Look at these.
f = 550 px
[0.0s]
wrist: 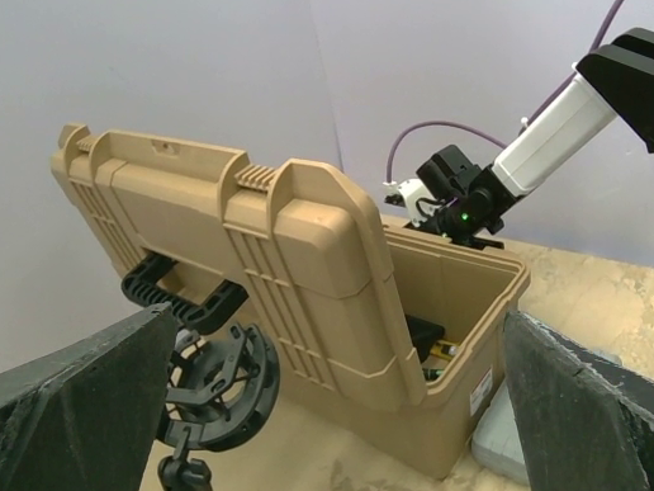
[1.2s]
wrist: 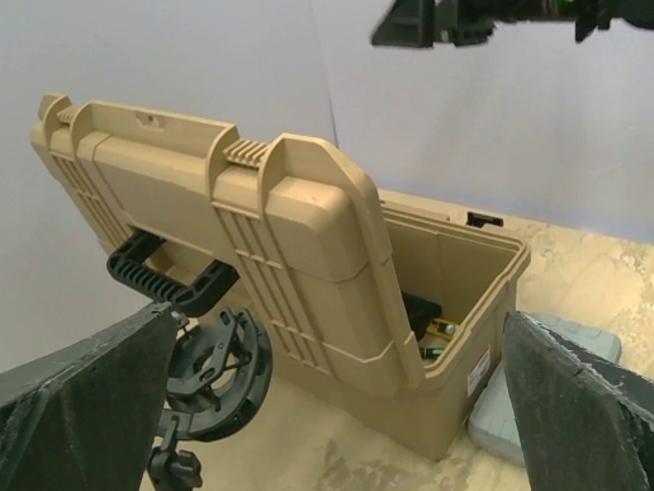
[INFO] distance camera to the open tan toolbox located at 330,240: 0.346 m
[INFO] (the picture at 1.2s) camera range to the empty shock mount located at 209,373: 0.342 m
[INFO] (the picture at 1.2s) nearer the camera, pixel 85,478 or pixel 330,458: pixel 85,478
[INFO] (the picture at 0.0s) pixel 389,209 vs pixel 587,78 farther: pixel 389,209
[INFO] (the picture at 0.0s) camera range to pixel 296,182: 0.388 m
